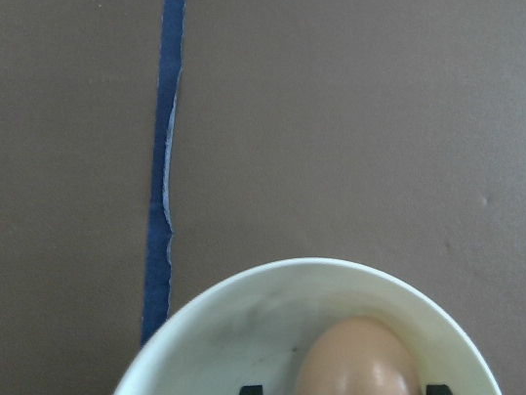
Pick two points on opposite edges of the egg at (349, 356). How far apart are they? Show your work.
True span ≈ 3.7 cm
Edges: (306, 356), (411, 356)
Span in pixels = 411 - 306 = 105 px
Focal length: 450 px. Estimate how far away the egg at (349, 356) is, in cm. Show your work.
Depth = focal length × true span / span in pixels = 450 × 3.7 / 105 = 15.9 cm
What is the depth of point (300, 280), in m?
0.156
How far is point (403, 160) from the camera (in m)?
0.207
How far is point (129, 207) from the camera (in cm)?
18.5
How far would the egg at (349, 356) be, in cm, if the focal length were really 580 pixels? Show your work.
Depth = focal length × true span / span in pixels = 580 × 3.7 / 105 = 20.4 cm
